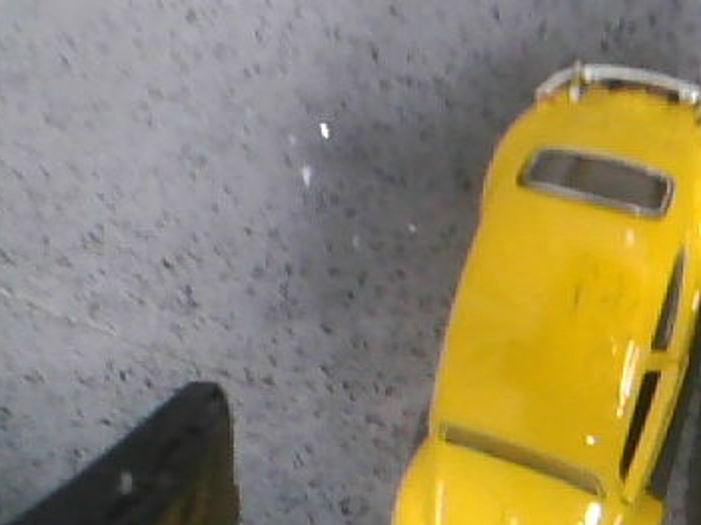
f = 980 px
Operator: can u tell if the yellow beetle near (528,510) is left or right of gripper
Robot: Easy: right.
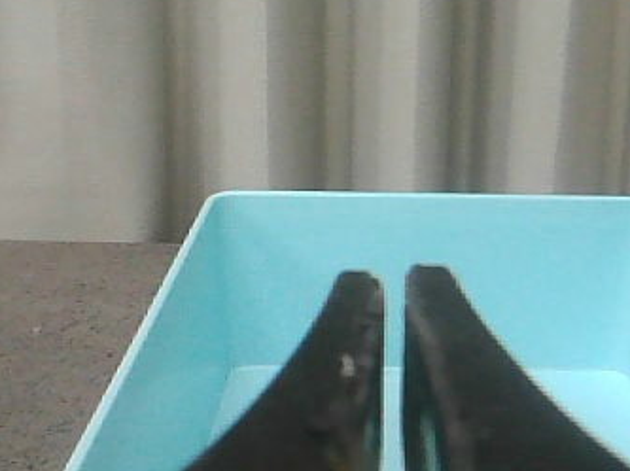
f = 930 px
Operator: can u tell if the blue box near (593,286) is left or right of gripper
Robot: Easy: right.
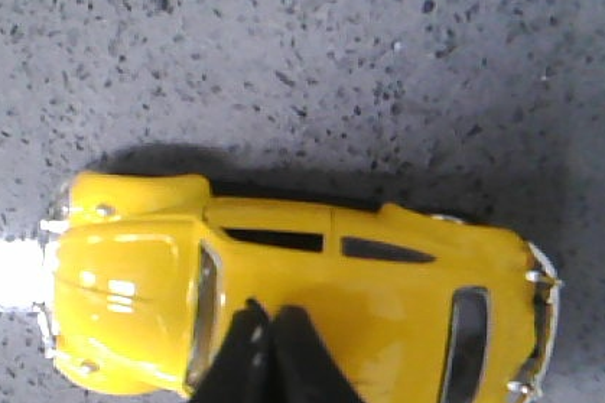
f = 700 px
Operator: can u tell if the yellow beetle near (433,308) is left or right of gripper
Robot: Easy: right.
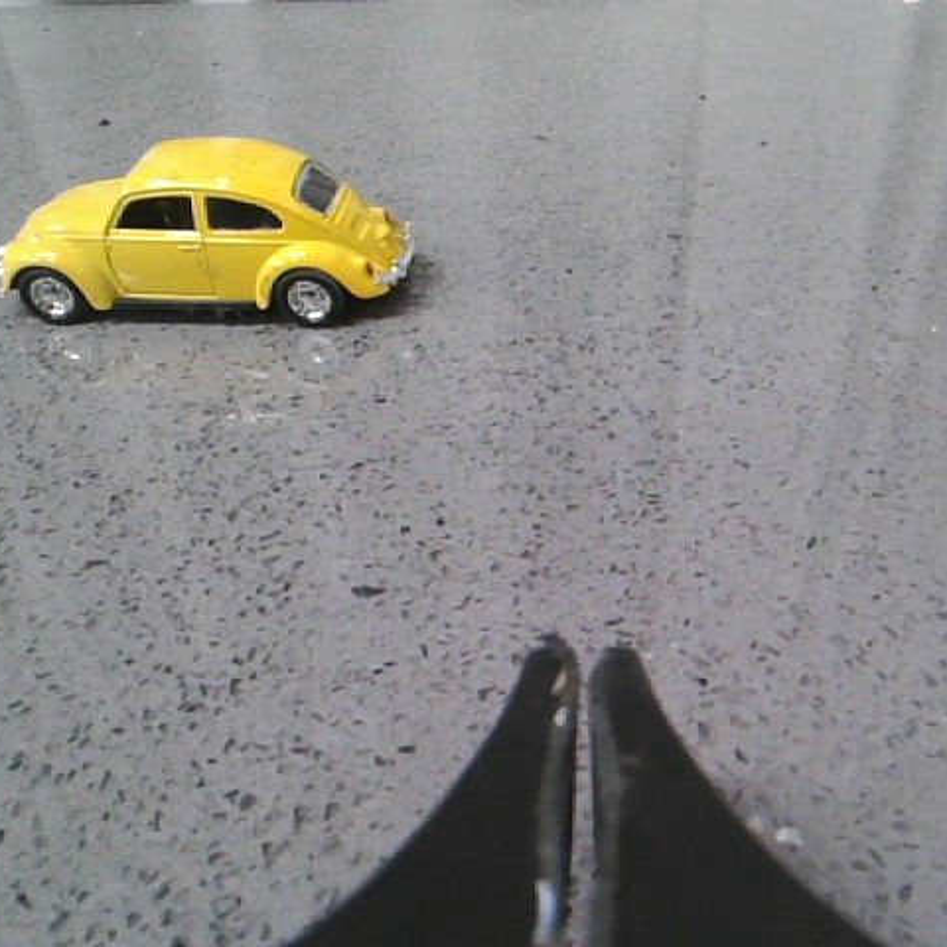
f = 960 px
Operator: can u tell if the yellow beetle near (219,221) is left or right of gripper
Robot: Easy: left.
